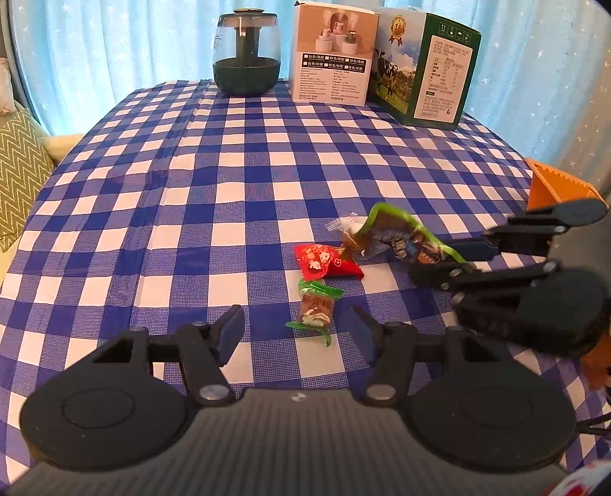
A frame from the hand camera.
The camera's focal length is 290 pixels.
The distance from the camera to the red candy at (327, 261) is 0.197 m.
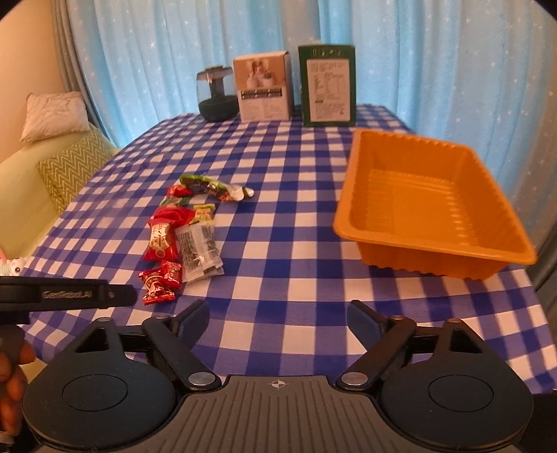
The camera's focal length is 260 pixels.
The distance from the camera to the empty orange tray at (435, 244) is 0.190 m.
